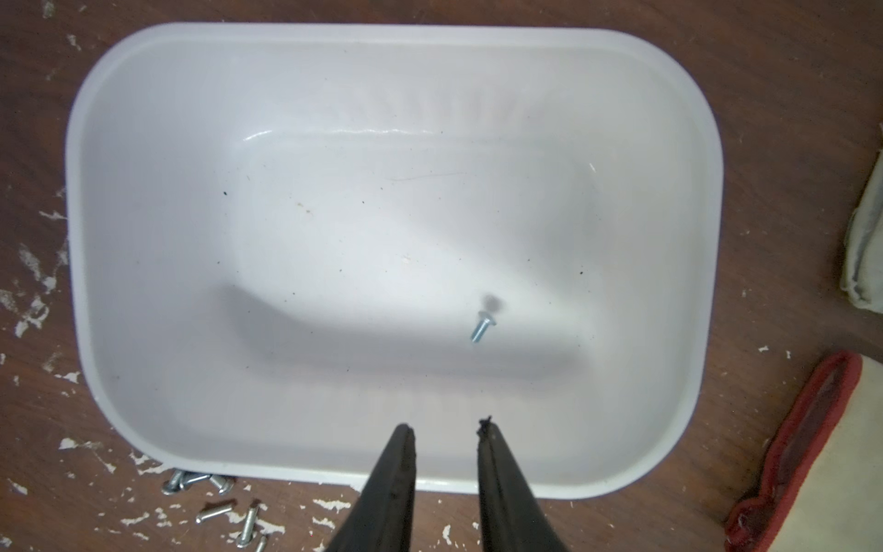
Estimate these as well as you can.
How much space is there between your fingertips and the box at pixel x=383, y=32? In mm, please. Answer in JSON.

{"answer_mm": 134}

